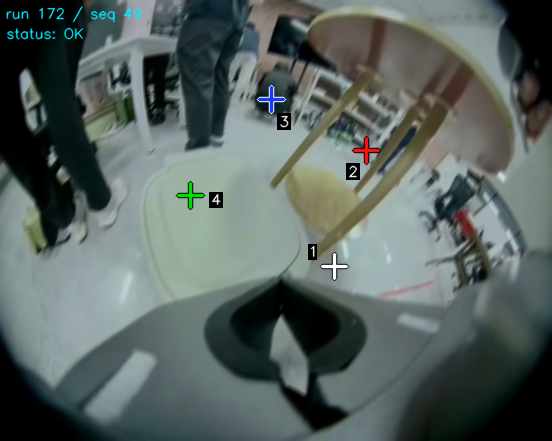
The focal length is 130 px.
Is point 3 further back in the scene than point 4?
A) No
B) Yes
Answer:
B
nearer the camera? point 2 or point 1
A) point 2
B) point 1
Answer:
B
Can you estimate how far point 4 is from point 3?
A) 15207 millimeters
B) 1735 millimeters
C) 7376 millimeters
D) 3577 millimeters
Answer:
B
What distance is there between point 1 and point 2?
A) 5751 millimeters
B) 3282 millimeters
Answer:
B
